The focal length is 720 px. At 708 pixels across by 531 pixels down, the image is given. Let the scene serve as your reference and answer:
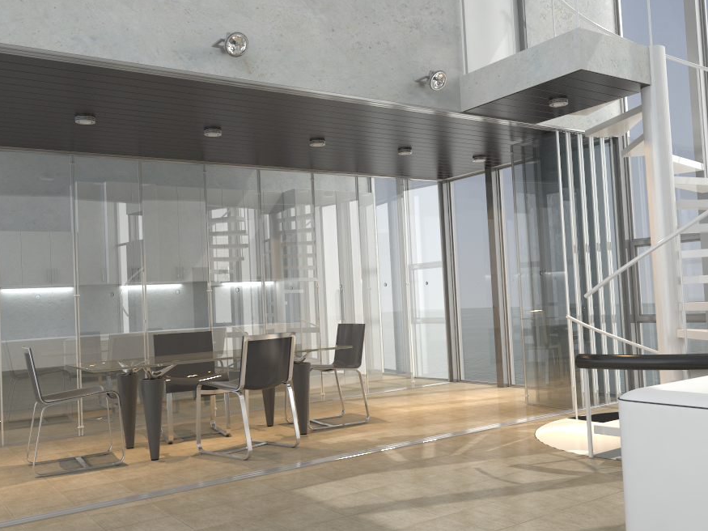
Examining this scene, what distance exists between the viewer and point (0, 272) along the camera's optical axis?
259 inches

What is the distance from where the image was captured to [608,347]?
7.15 meters

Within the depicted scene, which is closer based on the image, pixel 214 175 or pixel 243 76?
pixel 243 76

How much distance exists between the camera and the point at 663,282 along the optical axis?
546cm

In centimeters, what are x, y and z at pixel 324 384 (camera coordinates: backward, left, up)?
(-832, 34, -138)

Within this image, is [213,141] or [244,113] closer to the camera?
[244,113]

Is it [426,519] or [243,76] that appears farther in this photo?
[243,76]

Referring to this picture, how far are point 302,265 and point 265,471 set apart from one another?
366 centimetres

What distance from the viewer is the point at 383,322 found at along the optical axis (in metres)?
8.89

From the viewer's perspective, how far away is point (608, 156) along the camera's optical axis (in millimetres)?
7317

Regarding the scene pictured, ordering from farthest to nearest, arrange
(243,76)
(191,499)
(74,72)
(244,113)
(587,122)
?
(587,122), (244,113), (243,76), (74,72), (191,499)

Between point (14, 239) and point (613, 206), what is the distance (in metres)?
5.81

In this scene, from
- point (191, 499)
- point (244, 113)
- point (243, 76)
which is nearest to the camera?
point (191, 499)

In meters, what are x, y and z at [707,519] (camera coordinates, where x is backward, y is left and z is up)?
(-2.60, -1.30, -0.93)

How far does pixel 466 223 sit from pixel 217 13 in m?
5.20

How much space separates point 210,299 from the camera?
7.62 m

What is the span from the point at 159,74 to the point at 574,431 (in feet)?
13.6

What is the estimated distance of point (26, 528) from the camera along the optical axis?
393cm

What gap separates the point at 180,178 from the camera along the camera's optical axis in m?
7.54

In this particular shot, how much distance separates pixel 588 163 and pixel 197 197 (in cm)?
404

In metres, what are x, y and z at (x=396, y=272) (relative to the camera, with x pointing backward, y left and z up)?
(-9.03, -0.53, -0.09)

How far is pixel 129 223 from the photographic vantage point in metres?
7.25

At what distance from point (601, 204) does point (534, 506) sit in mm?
4186
